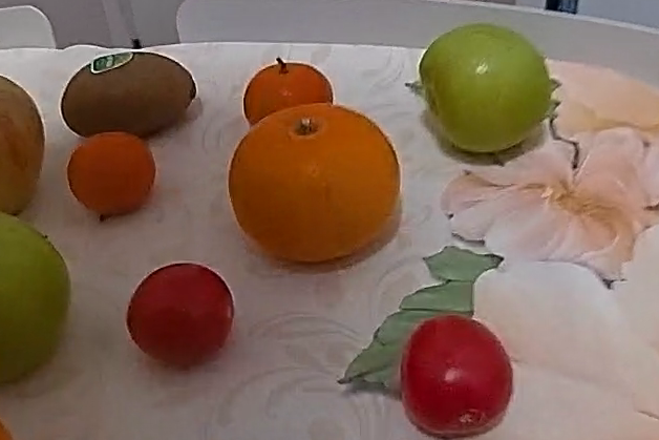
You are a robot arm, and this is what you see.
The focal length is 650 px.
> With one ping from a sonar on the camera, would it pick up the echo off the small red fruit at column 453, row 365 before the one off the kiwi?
yes
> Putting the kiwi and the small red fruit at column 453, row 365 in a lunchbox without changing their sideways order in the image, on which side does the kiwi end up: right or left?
left
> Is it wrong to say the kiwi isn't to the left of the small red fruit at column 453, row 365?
yes
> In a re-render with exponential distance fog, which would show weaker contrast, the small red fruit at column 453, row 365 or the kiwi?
the kiwi
